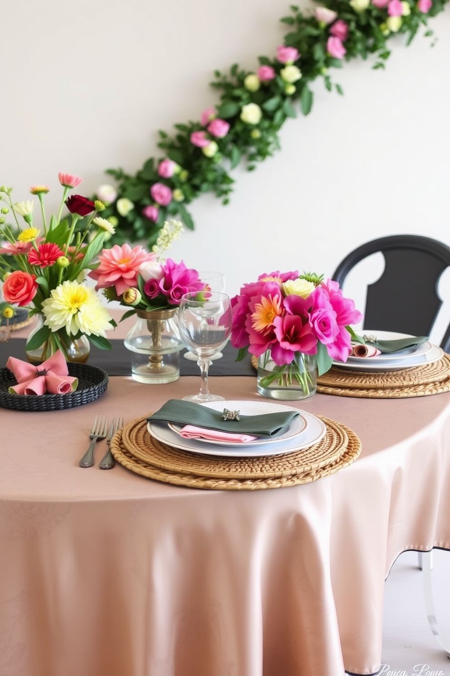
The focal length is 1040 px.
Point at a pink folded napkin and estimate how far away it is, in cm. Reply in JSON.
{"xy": [214, 434], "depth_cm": 159.3}
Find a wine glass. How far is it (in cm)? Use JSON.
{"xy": [205, 333], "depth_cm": 177.2}
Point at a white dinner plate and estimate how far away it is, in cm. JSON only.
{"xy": [242, 449], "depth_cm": 158.6}
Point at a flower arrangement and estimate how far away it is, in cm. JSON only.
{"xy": [293, 323], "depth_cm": 181.2}
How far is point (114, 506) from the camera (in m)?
1.479
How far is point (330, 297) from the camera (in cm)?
186.5
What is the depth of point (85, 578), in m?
1.501
